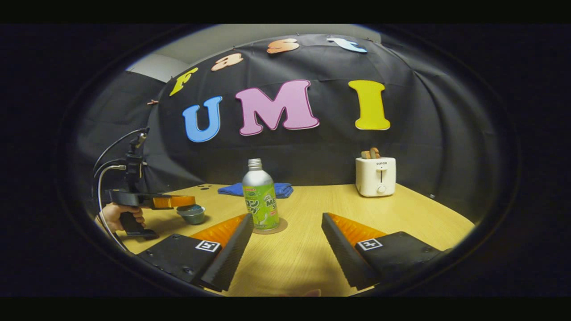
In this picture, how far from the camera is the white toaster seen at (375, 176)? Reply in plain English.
Judging by eye, the white toaster seen at (375, 176) is 13.9 inches from the camera.
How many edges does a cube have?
A cube has twelve edges.
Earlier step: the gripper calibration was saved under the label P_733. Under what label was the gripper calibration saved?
Under P_733
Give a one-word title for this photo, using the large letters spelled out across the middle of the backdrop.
UMI
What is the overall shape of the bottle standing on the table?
Cylindrical with a narrower neck
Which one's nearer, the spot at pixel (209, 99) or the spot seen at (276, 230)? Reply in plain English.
Between the spot at pixel (209, 99) and the spot seen at (276, 230), the one closer to the camera is the spot seen at (276, 230).
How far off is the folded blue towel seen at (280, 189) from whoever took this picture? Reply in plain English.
The folded blue towel seen at (280, 189) sits 19.4 inches from the camera.
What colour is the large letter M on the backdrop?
The large letter M is pink.
